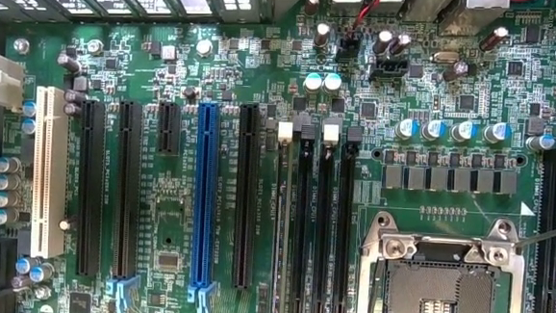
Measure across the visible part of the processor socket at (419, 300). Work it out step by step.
Actual size ≈ 7.8 cm
Opposite edges: (357, 296), (523, 307)
Apparent size = √((523 - 357)² + (307 - 296)²) = 166 px
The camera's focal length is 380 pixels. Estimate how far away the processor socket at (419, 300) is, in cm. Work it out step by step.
Depth = focal length · actual size / apparent size = 380 · 7.8 / 166 = 17.9 cm
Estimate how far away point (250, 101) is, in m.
0.192
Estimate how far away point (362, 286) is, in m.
0.186
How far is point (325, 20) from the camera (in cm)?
18.6
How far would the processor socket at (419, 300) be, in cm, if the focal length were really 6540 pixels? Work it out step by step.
Depth = focal length · actual size / apparent size = 6540 · 7.8 / 166 = 307.3 cm
